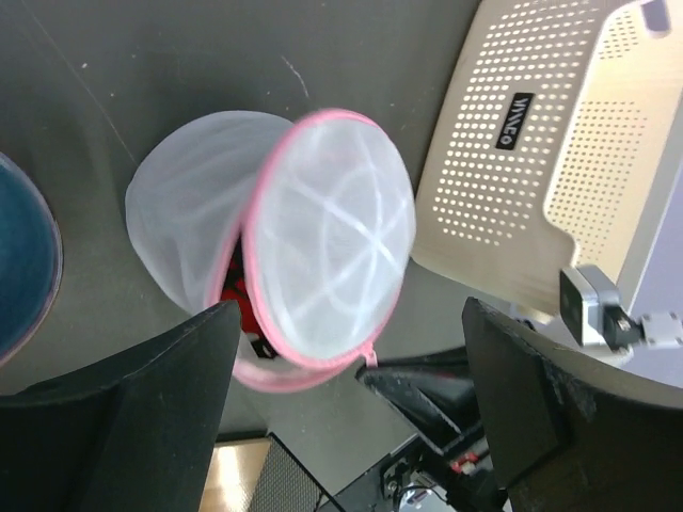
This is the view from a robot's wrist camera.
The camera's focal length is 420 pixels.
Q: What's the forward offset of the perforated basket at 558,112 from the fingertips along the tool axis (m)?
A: 0.264
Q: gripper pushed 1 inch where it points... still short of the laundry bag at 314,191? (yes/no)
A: Yes.
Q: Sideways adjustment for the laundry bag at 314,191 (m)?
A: 0.017 to the left
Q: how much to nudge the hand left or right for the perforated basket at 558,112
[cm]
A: 19.0 to the right
